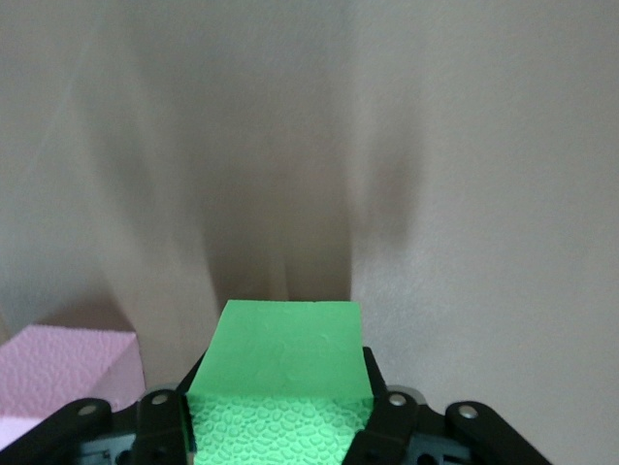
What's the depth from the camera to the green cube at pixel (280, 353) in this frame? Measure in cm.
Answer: 13.7 cm.
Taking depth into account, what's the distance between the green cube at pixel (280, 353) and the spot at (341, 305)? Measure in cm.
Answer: 3.9 cm.
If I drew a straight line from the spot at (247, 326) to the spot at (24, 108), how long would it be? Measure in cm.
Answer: 13.6 cm.
